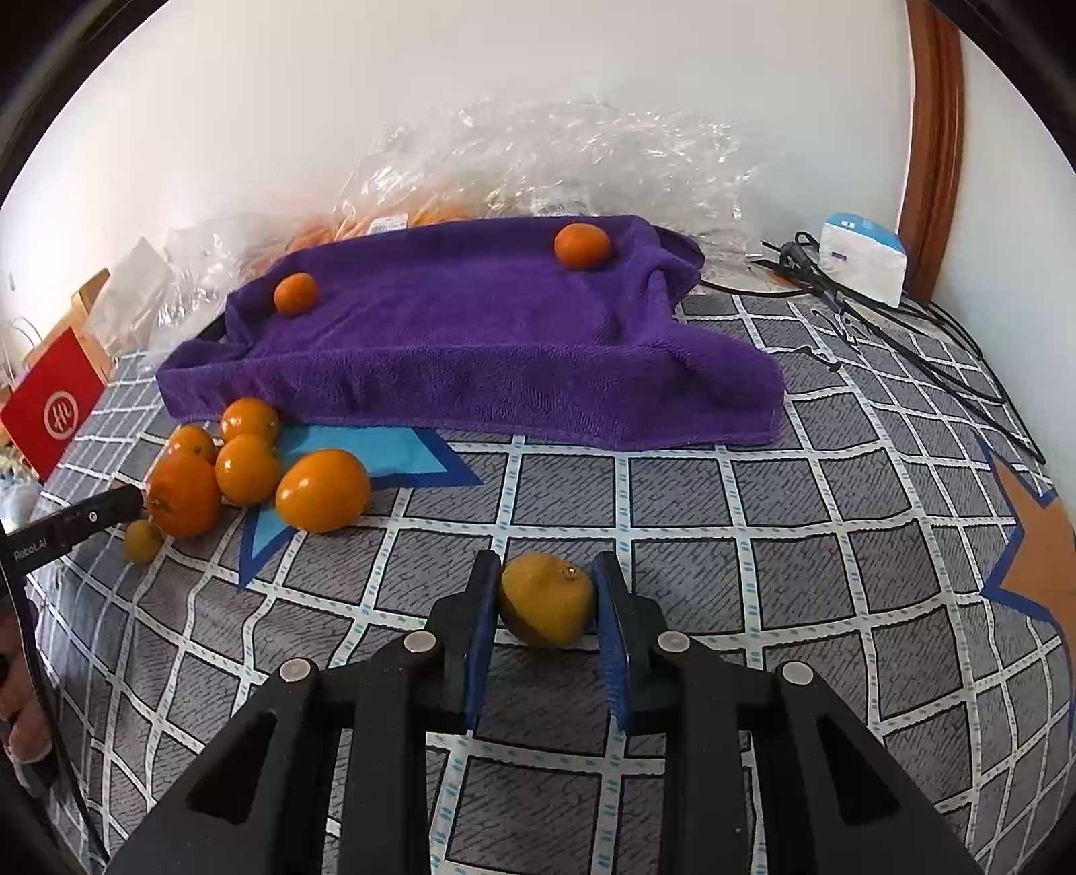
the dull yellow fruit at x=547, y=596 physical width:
0.9 in
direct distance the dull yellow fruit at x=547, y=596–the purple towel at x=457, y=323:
7.5 in
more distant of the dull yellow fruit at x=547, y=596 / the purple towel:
the purple towel
